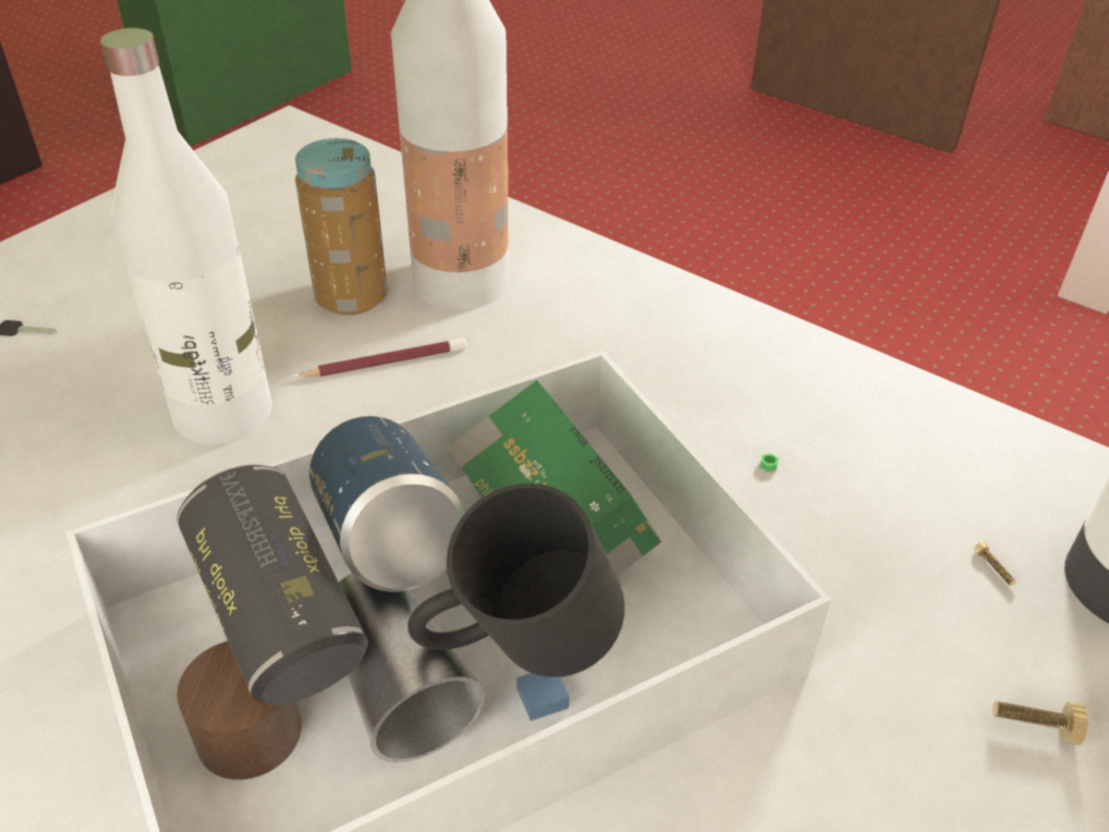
As for point 1094,639 and the jar at 341,225, the farther away is the jar at 341,225.
The image puts point 157,609 at a depth of 695mm.
From the lens, the bottle at 182,259 is about 704mm away.
Between the jar at 341,225 and the mug at 526,578, the distance is 378mm.
